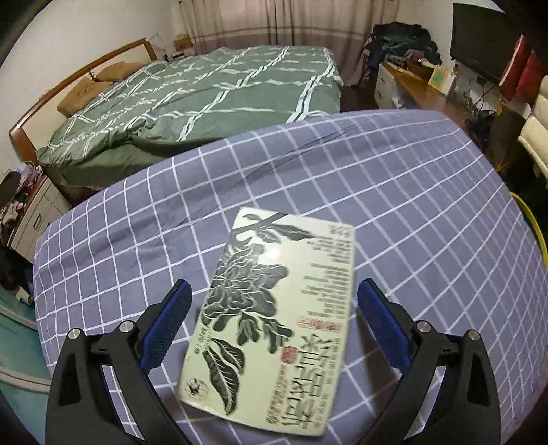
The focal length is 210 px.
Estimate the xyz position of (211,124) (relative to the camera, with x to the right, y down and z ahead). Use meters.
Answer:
(-0.185, -0.309, 0.575)

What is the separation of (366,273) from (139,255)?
171 mm

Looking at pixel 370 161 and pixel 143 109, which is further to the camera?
pixel 143 109

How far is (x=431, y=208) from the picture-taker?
0.514ft

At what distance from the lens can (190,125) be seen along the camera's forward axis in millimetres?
595

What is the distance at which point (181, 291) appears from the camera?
0.315ft

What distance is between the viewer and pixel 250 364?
0.08 m

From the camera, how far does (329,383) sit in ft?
0.24

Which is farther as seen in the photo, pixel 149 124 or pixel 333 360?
pixel 149 124

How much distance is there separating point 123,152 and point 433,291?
95.2 cm

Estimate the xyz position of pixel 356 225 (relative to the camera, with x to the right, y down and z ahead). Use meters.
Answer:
(0.064, 0.000, 0.152)

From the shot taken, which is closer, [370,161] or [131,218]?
[131,218]

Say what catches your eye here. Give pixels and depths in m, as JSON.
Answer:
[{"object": "flat pale-green box", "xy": [274, 315], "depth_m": 0.094}, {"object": "green checked duvet", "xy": [223, 85], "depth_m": 0.779}, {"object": "purple checked tablecloth", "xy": [394, 205], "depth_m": 0.161}]

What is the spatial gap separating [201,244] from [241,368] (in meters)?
0.09

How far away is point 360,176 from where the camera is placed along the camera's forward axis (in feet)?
0.58

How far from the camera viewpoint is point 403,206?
159mm

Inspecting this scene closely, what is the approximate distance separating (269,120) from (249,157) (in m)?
0.44

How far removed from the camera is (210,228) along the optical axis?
0.509ft
